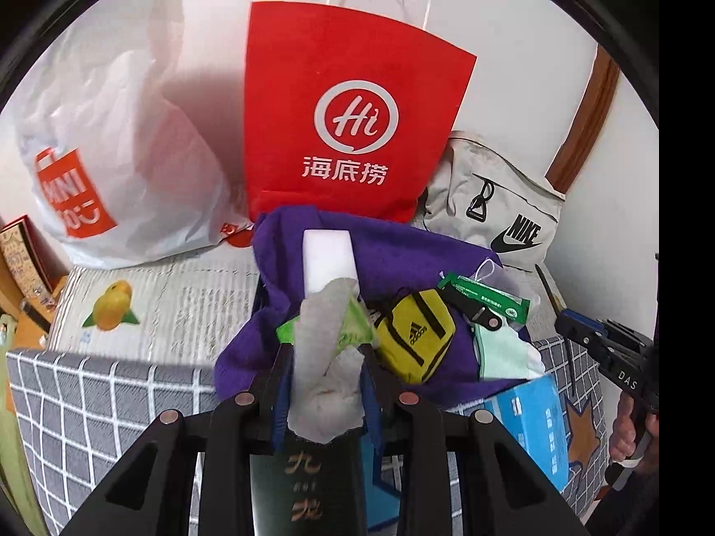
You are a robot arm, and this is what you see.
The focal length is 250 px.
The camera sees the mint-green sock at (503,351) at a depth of 21.4 cm.
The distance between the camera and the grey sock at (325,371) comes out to 11.1 cm.
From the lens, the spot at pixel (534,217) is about 30.8 cm away.
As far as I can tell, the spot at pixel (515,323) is 23.6 cm from the camera.
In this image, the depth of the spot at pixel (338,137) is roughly 22.8 cm.
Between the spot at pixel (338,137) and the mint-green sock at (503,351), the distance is 28.3 cm.
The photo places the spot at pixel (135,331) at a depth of 20.3 cm.
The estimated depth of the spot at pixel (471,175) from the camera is 29.3 cm.
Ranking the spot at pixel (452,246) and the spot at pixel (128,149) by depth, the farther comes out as the spot at pixel (452,246).
